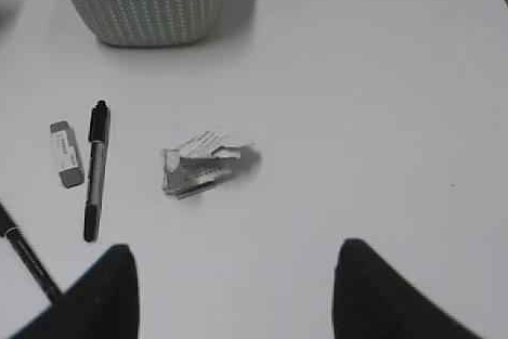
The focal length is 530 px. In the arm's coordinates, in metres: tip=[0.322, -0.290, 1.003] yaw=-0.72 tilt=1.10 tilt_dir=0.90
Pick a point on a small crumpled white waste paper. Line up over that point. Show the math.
Small crumpled white waste paper: pixel (203, 161)
Going straight down, the gripper lands: below the picture
Error right in the picture ≈ -0.039 m
Error up in the picture ≈ 0.205 m
Picture right, in the arm's axes = (cos(yaw), sin(yaw)) = (cos(-0.72), sin(-0.72)) = (0.752, -0.659)
Picture up, in the arm's axes = (-sin(yaw), cos(yaw)) = (0.659, 0.752)
Move = error right × picture right + error up × picture up = -0.039 × (0.752, -0.659) + 0.205 × (0.659, 0.752) = (0.106, 0.180) m
New position = tip + move = (0.322, -0.290) + (0.106, 0.180) = (0.428, -0.110) m
Distance to move = √(0.106² + 0.180²) = 0.209 m
Lined up before moving (within 0.02 m)? 0.209 ≥ 0.02, so no
